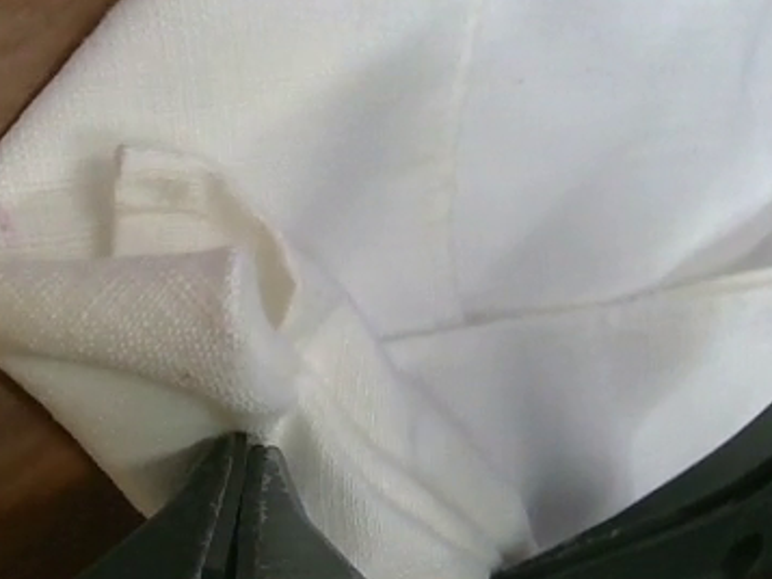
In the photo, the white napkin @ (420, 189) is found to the right of the gripper.
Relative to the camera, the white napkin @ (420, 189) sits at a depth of 7 inches.
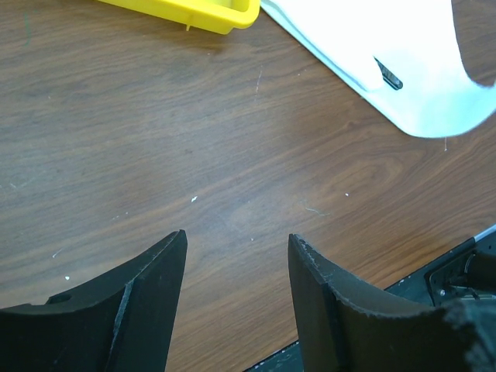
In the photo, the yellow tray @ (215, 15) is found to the left of the gripper.
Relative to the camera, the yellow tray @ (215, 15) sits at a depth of 11 inches.
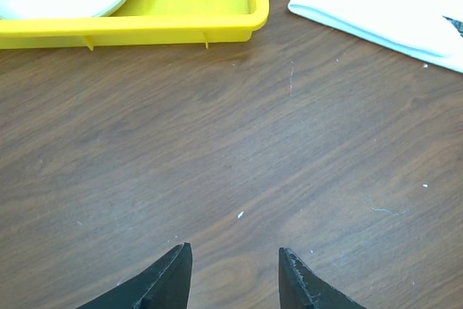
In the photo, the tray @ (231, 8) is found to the left of the gripper.
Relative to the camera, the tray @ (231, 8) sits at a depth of 15 inches.
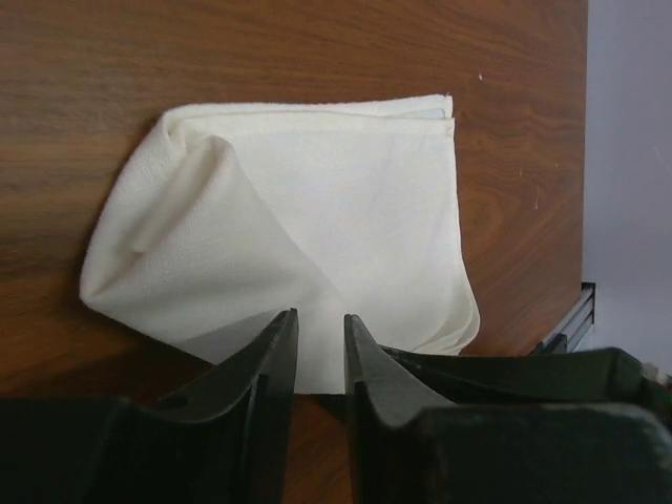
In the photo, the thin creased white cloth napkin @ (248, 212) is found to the left of the gripper.
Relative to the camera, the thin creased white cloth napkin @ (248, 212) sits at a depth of 6 inches.
